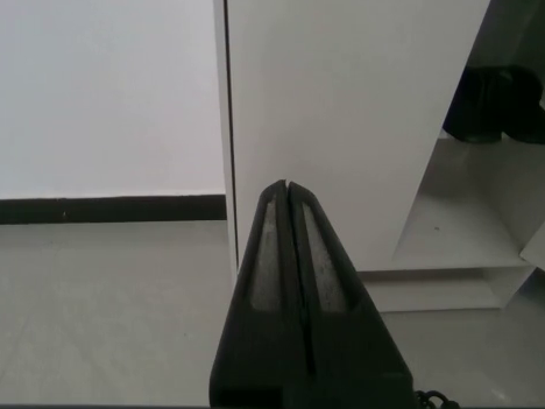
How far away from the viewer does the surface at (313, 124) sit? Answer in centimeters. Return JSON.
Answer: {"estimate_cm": 39.2}
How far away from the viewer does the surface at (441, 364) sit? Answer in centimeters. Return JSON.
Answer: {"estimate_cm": 61.0}
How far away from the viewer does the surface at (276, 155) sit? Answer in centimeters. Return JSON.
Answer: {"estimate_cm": 41.1}
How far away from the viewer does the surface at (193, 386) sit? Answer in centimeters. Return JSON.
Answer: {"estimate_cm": 56.0}
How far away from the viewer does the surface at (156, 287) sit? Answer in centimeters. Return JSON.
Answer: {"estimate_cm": 68.0}
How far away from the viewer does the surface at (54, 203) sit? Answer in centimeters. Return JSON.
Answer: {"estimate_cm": 74.5}
